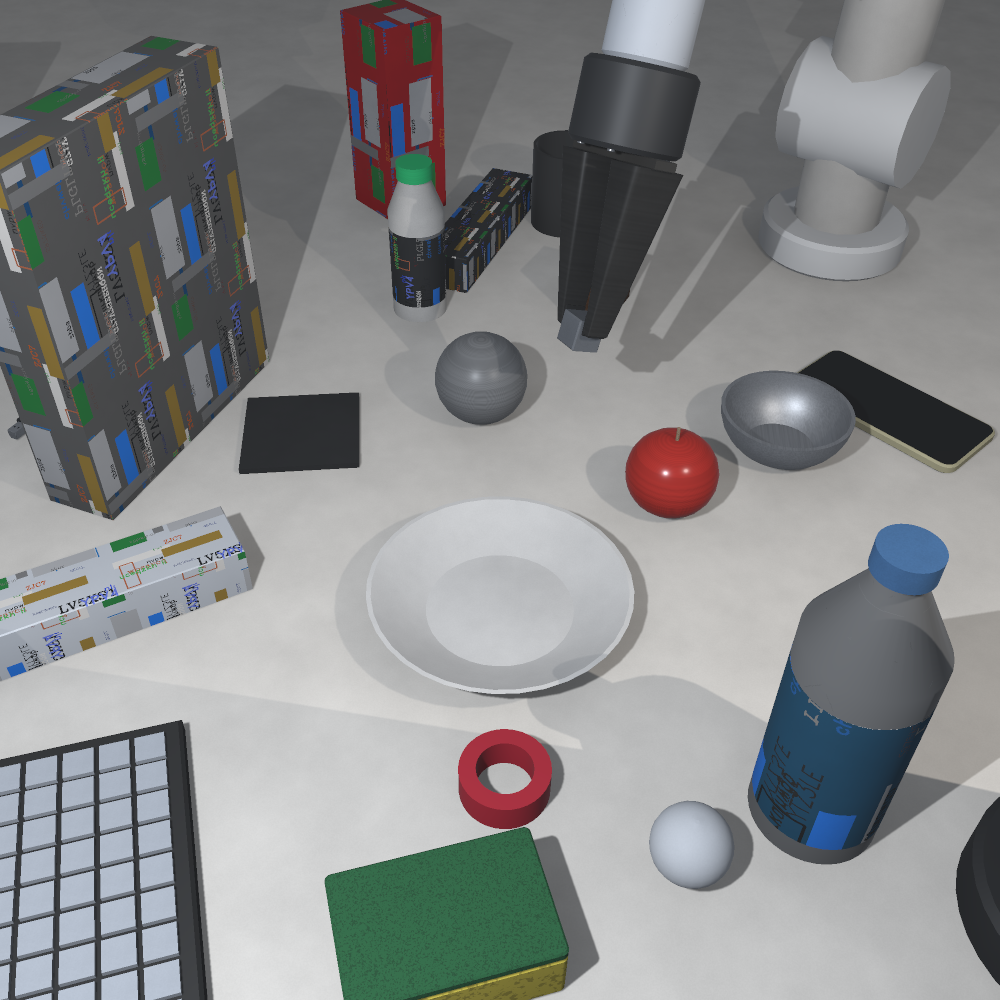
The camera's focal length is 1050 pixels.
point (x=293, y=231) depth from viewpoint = 105 centimetres
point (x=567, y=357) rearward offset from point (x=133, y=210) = 22 centimetres
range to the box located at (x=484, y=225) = 99 centimetres
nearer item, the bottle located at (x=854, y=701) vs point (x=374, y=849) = the bottle located at (x=854, y=701)
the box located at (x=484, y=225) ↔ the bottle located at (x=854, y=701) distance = 66 centimetres
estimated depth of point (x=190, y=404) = 79 centimetres
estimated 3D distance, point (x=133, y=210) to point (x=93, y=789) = 36 centimetres
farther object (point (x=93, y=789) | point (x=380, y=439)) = point (x=380, y=439)
